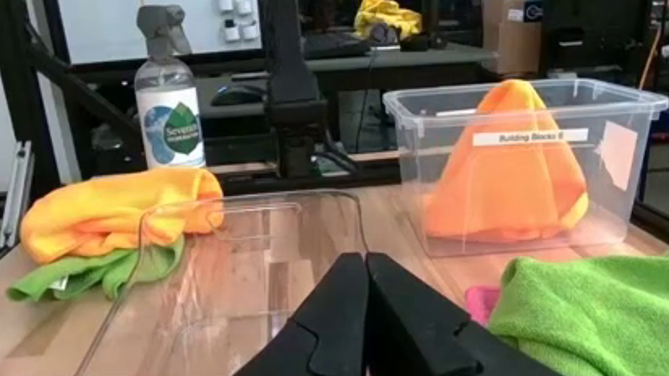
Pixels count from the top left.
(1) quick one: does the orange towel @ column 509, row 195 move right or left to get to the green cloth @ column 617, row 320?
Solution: right
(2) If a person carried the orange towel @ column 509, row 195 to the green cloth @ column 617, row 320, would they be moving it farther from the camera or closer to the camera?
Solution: closer
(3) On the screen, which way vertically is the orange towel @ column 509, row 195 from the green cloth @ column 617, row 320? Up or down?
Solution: up
